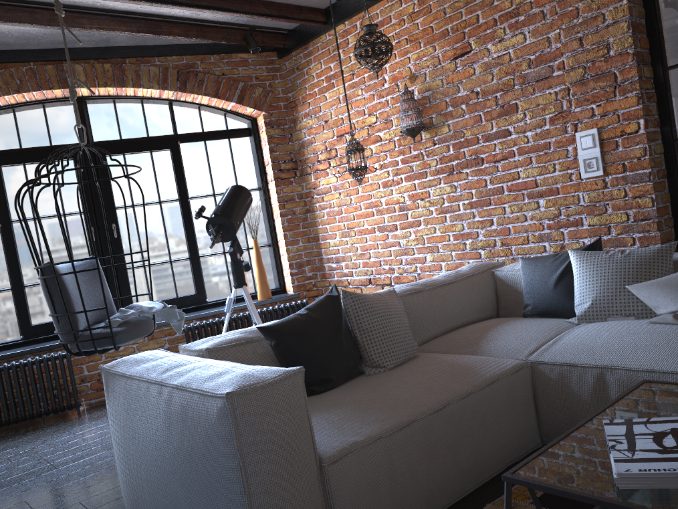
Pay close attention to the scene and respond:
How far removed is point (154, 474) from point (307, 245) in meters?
3.51

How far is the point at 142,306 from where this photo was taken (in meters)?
3.42

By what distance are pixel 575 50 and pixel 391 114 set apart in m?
1.42

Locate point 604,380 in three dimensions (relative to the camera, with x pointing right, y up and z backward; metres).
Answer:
(0.99, -0.47, -2.20)

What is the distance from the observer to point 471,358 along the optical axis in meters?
2.53

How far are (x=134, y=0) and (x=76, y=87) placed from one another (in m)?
0.74

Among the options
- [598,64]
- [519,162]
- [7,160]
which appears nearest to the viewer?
[598,64]

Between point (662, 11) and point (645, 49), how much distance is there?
0.67ft

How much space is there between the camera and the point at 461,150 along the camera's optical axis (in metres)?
3.92

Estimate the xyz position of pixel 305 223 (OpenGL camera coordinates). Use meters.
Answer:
(-0.30, 0.28, -5.30)

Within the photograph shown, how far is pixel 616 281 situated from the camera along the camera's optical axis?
8.84 feet

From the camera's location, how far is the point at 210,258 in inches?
1652

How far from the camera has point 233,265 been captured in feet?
13.9

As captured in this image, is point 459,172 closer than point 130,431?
No

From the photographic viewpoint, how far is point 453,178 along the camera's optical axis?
400 cm

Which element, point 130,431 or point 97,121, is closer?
point 130,431

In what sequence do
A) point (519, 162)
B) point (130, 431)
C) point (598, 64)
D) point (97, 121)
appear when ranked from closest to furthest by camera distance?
point (130, 431) → point (598, 64) → point (519, 162) → point (97, 121)

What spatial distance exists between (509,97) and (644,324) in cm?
170

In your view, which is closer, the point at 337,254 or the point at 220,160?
the point at 337,254

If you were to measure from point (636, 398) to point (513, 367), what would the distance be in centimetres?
70

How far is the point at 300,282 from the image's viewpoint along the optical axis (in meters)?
5.27

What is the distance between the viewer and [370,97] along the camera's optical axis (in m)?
4.47

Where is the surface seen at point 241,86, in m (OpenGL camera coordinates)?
(-0.84, 1.43, -5.08)
